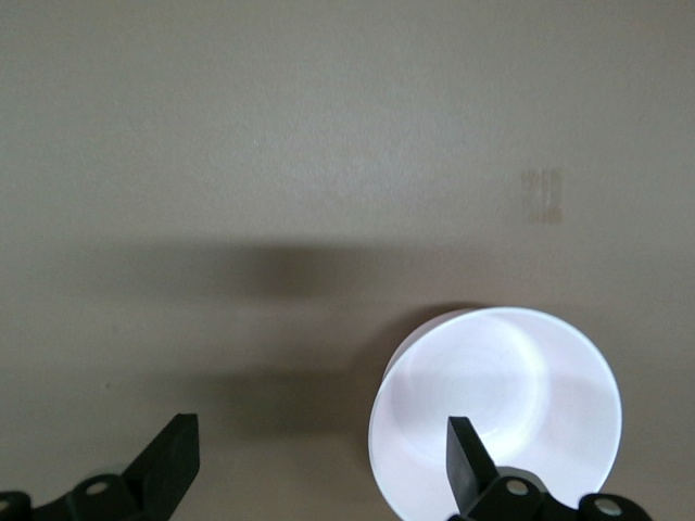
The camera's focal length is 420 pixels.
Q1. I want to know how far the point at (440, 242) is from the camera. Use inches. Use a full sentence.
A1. The range from the camera to the point at (440, 242) is 9.0 inches.

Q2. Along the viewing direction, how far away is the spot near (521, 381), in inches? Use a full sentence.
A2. The depth at the spot near (521, 381) is 9.3 inches.

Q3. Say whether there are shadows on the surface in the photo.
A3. Yes, there are dark shadows on the surface.

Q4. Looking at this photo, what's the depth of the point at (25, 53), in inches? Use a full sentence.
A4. The point at (25, 53) is at a depth of 8.0 inches.

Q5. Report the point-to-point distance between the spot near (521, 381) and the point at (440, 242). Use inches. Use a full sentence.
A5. The segment joining the spot near (521, 381) and the point at (440, 242) has a length of 3.6 inches.

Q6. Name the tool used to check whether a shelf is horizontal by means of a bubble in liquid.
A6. A spirit level

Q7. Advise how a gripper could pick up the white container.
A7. Put one finger inside and one outside the rim, then close gently on the wall.

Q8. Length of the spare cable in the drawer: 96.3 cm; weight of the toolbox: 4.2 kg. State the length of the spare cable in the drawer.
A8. The spare cable in the drawer is 96.3 cm long.

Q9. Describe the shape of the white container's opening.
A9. The opening of the white container is round.

